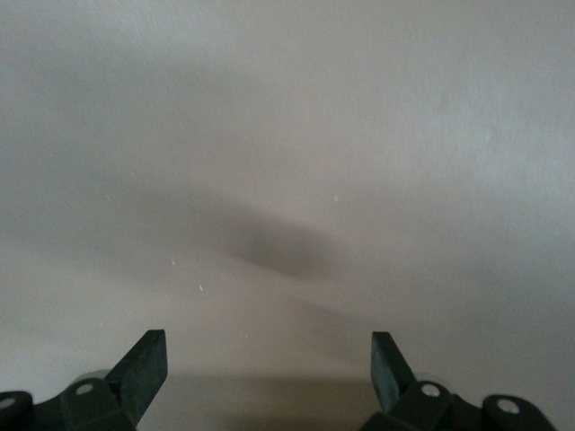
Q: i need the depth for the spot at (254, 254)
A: 22.8 centimetres
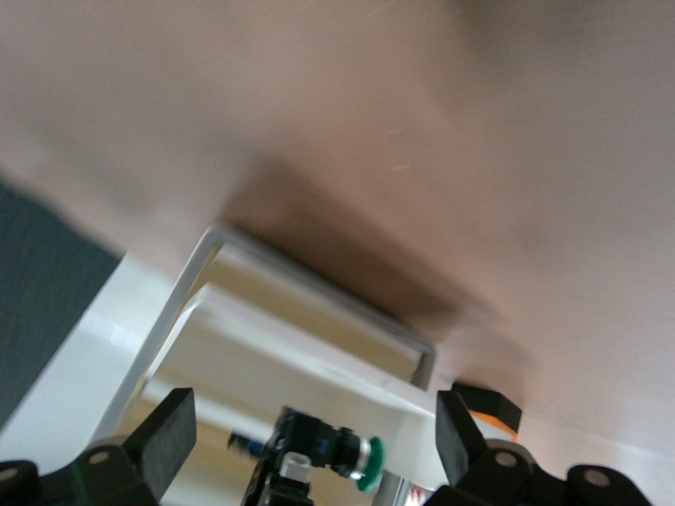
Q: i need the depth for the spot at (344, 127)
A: 21.0 centimetres
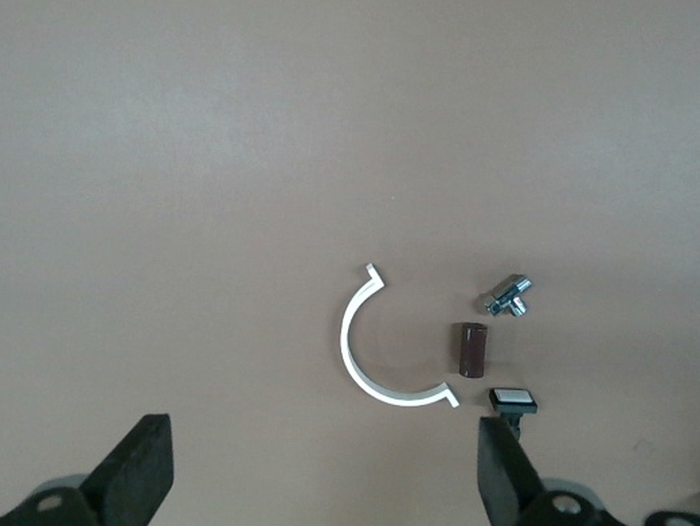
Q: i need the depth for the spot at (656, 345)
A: 63.8 centimetres
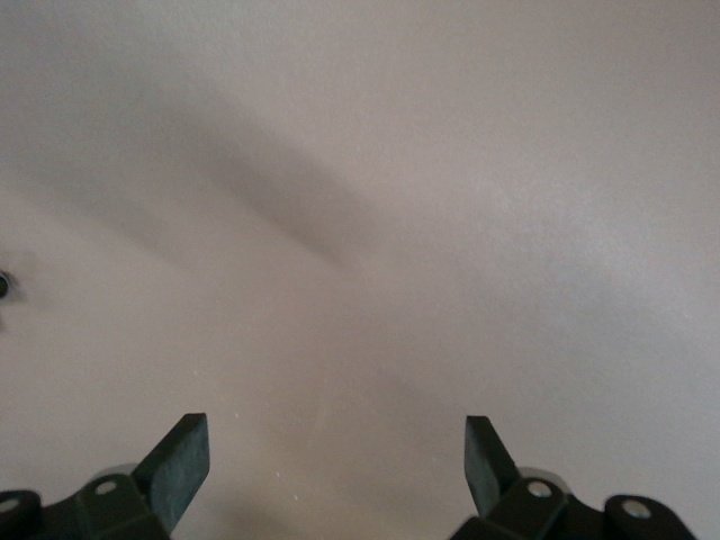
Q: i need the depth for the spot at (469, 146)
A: 24.5 centimetres
